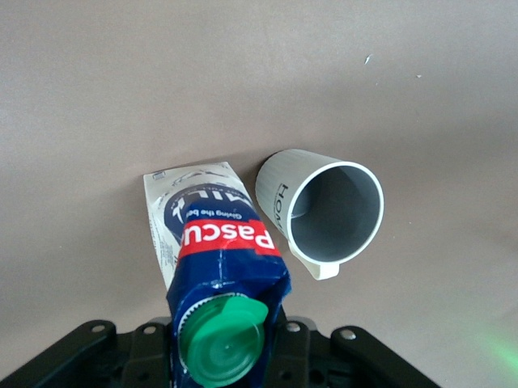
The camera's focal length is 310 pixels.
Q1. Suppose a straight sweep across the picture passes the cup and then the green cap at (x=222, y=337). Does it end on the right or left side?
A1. Left.

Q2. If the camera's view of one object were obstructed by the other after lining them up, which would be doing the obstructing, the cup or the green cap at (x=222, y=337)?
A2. The green cap.

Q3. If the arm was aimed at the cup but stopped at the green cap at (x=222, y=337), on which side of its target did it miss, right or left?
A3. Left.

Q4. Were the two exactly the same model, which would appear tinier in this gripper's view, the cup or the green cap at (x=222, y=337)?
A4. The cup.

